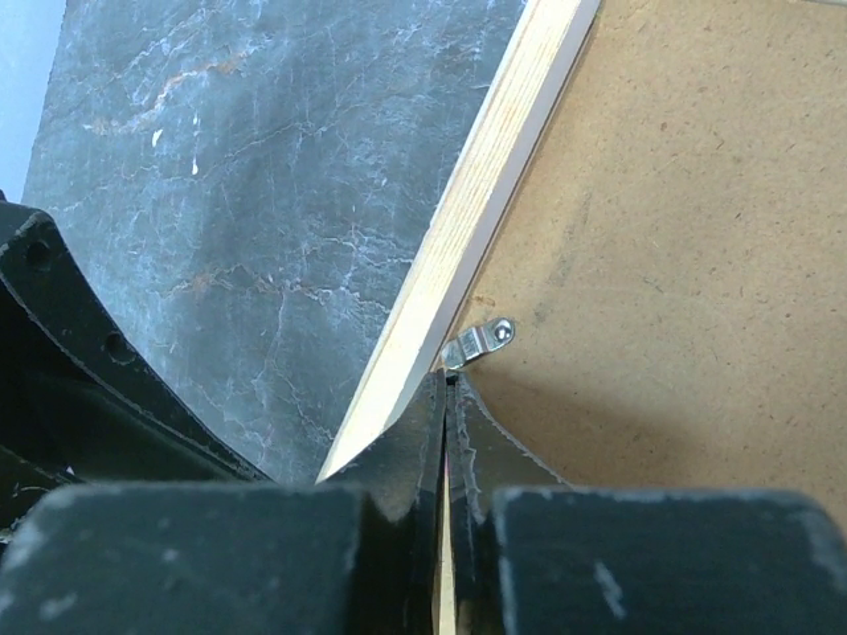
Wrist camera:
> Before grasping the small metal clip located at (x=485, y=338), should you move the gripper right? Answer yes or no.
Yes
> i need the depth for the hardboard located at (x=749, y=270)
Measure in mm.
115
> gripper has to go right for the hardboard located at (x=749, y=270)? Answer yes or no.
Yes
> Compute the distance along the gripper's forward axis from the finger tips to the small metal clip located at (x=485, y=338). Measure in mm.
10
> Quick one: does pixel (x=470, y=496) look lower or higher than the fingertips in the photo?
Lower
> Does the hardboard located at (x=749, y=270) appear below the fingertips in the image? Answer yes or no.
No
